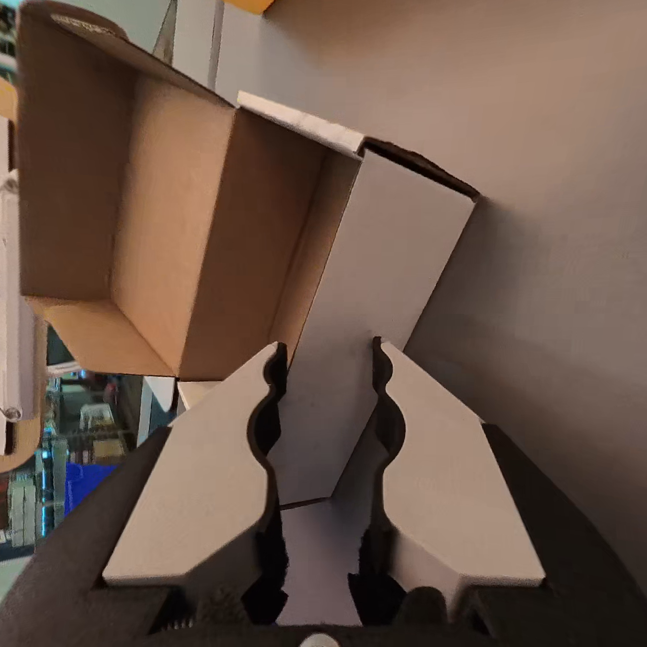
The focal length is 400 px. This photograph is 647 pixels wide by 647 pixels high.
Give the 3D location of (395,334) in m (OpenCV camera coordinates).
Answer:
(0.028, 0.006, 0.155)

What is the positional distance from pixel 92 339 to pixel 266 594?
18.3 cm

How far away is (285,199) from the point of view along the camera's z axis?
219 mm

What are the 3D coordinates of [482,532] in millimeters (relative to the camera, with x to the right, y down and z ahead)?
(28, 37, 64)

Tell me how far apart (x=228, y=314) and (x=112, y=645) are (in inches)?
7.56

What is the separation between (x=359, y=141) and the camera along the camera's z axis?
11.5cm

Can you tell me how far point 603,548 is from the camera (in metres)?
0.061

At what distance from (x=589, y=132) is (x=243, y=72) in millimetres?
288

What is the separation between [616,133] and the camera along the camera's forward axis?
11.3 centimetres

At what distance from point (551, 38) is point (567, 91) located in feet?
0.064

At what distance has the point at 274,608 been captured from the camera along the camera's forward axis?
20.7cm

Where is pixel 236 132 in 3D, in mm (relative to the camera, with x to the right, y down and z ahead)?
(-39, -83, 195)

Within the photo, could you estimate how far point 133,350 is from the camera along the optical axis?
0.251 metres

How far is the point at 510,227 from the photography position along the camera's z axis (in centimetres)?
13.4

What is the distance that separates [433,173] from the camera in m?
0.131

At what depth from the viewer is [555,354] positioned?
0.116 metres

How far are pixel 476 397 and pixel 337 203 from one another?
120 mm

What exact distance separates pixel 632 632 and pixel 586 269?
0.091 meters
